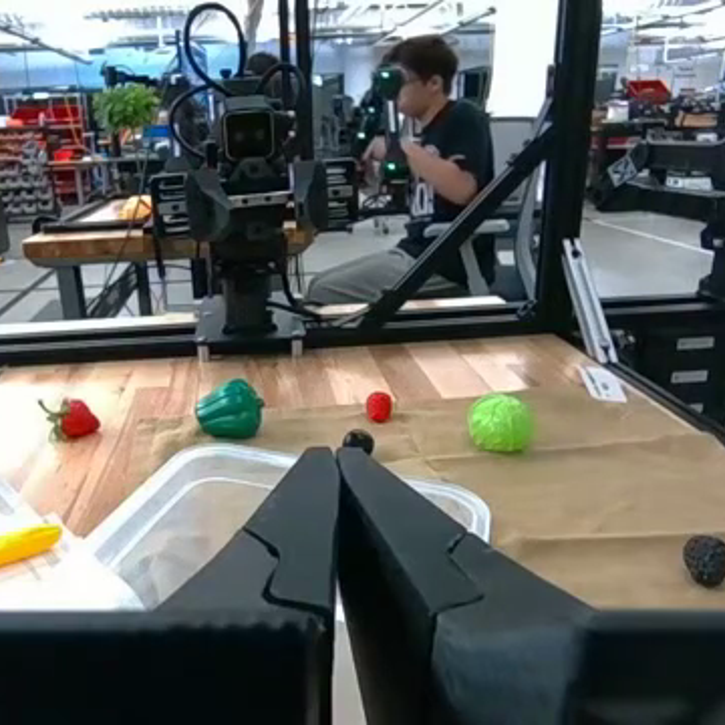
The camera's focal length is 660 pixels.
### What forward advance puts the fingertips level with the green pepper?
About 15.8 inches.

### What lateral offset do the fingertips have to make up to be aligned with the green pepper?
About 2.3 inches left.

